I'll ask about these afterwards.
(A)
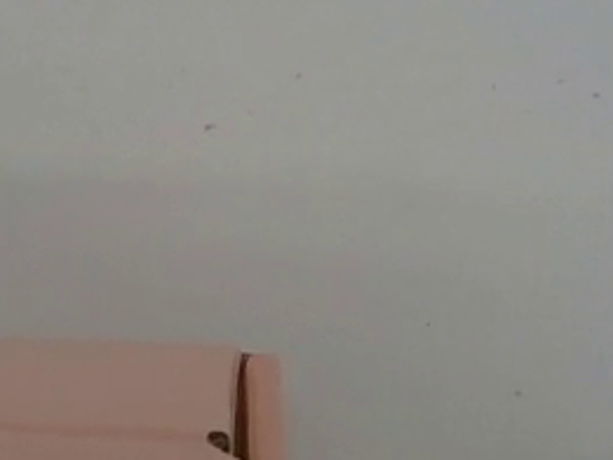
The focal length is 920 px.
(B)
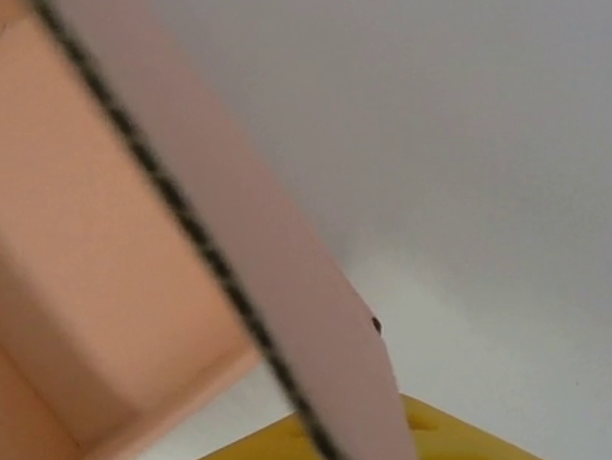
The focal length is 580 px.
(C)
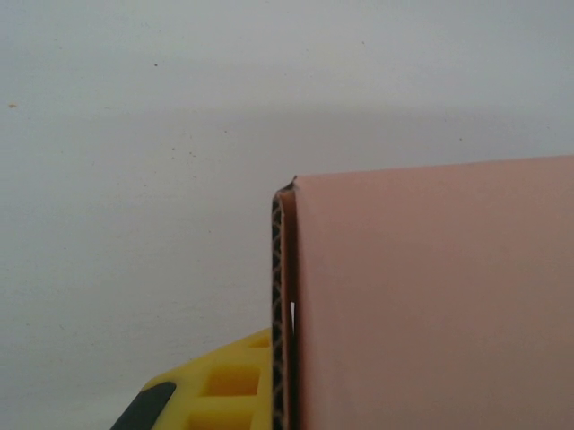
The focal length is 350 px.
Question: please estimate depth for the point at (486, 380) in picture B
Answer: The distance between the lens and the point at (486, 380) in picture B is 21.2 centimeters.

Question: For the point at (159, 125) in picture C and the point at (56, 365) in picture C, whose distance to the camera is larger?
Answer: For the point at (159, 125) in picture C versus the point at (56, 365) in picture C, the deeper object is the point at (159, 125) in picture C.

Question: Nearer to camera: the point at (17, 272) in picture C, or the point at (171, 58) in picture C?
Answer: Between the point at (171, 58) in picture C and the point at (17, 272) in picture C, the nearer to the camera turns out to be the point at (17, 272) in picture C.

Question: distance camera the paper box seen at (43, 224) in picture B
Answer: The range from the camera to the paper box seen at (43, 224) in picture B is 21.3 centimeters.

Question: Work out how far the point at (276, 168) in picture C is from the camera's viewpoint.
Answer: The point at (276, 168) in picture C is at a depth of 21.8 centimeters.

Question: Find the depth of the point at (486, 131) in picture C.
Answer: The depth of the point at (486, 131) in picture C is 28.9 centimeters.

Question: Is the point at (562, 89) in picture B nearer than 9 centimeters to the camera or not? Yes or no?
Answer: No

